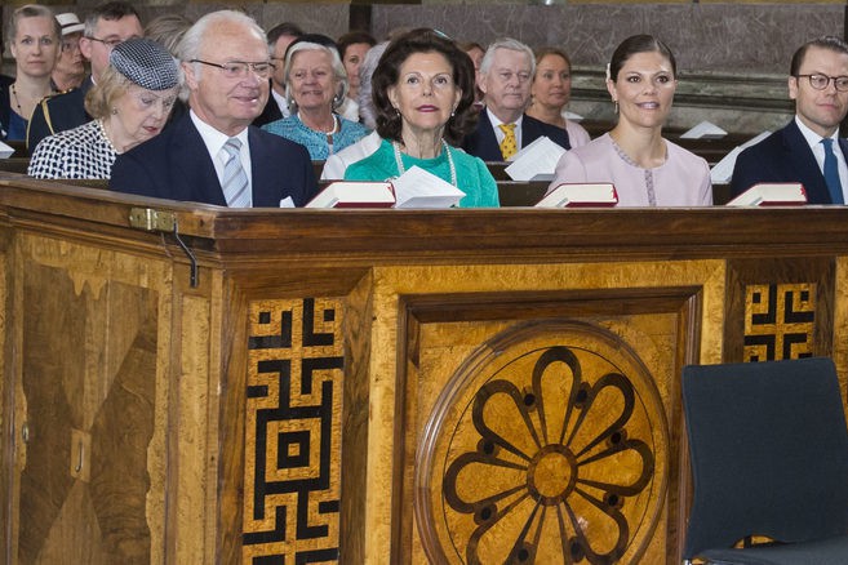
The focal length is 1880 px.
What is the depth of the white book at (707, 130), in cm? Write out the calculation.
Endpoints: (681, 135), (727, 132)
Actual size ~ 22.7 cm
Size in pixels = sqrt((727 - 681)**2 + (135 - 132)**2) = 46 px
Depth = focal length * actual size / size in pixels = 1880 * 22.7 / 46 = 927.7 cm
